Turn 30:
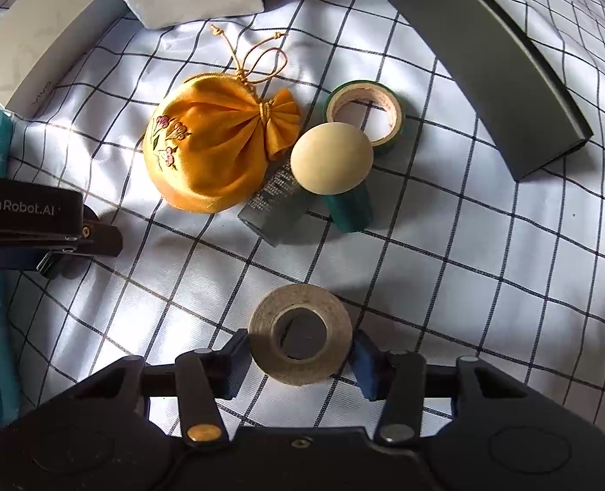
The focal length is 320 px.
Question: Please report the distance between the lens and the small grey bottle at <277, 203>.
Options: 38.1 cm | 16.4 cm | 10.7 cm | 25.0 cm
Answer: 16.4 cm

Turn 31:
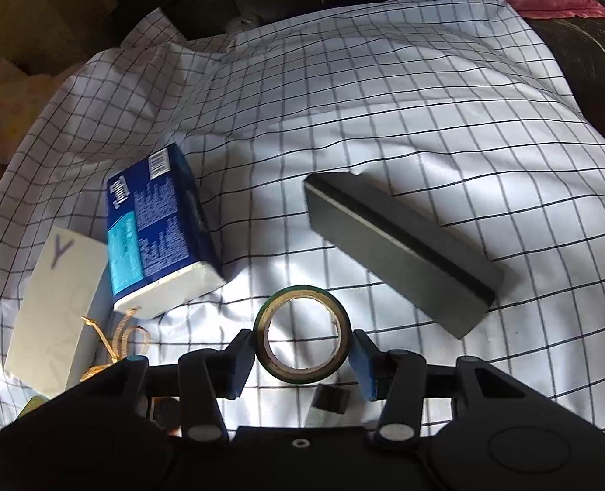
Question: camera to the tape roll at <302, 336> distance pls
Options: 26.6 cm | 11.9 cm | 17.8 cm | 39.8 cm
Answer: 26.6 cm

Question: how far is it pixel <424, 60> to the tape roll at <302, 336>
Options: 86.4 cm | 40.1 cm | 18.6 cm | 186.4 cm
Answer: 40.1 cm

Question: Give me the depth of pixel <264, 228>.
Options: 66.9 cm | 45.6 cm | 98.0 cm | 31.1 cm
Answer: 31.1 cm

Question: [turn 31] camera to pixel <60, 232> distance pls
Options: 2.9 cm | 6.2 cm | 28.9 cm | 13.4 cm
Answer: 28.9 cm

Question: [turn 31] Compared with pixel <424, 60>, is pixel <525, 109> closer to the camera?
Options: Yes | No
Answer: Yes

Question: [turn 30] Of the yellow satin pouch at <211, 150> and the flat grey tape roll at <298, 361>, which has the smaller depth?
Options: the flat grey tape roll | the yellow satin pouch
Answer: the flat grey tape roll

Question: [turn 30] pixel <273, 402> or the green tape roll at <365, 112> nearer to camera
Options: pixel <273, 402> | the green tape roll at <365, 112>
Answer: pixel <273, 402>

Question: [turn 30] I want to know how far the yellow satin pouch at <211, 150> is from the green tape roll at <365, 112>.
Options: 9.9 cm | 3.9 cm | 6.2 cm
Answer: 9.9 cm

